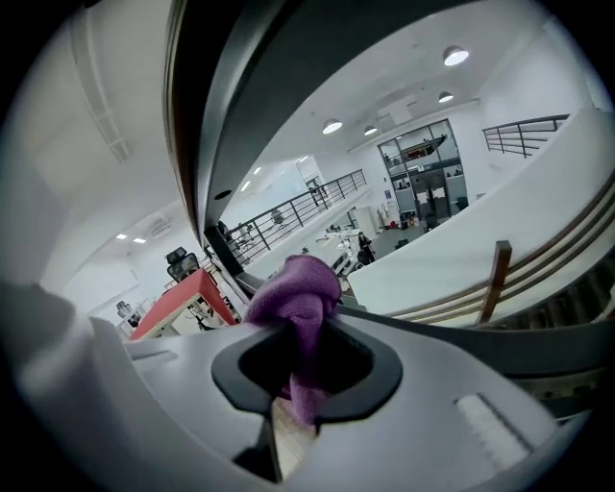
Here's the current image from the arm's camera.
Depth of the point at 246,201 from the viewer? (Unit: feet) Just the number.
25.0
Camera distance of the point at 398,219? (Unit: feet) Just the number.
21.6
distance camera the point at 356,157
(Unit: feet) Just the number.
20.9
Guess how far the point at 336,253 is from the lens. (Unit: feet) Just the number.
16.5
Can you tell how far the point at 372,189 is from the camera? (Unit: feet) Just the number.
22.1
